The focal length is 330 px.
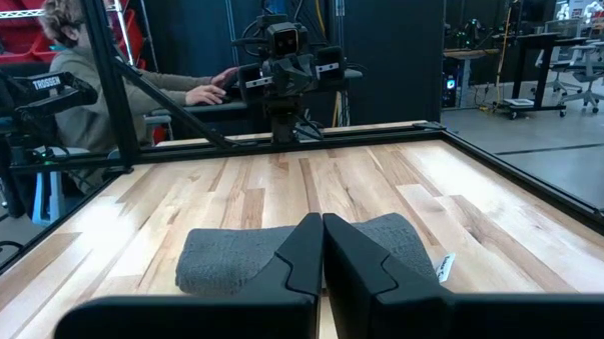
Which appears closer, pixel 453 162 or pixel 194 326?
pixel 194 326

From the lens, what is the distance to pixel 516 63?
139.80 inches

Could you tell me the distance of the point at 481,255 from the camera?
359mm

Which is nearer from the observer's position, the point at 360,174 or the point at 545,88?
the point at 360,174

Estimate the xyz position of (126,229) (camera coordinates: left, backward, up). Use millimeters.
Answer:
(259, -472, -89)

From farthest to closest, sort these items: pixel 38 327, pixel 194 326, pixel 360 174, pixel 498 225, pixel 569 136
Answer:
pixel 569 136 → pixel 360 174 → pixel 498 225 → pixel 38 327 → pixel 194 326

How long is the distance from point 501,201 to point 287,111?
44.3cm

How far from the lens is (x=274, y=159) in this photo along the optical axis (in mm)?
730

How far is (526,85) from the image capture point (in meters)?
3.65

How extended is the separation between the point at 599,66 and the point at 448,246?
14.412ft

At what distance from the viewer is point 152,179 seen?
0.66 m

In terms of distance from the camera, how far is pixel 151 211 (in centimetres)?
52.5

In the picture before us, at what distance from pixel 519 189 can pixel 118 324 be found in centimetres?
58.8

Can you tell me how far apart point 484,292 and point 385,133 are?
53.5 cm

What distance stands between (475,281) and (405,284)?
0.32 m

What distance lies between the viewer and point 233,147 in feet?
2.52

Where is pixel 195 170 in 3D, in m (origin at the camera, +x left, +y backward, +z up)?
(0.229, -0.697, -0.002)

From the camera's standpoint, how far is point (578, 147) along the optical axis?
2.59 m

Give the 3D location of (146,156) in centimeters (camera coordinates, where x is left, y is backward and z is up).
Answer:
(36.7, -75.7, 3.1)

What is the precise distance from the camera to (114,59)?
667 mm

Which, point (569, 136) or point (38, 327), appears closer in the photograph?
point (38, 327)

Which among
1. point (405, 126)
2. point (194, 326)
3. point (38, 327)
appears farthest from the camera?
point (405, 126)

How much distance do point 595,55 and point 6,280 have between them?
4740 mm
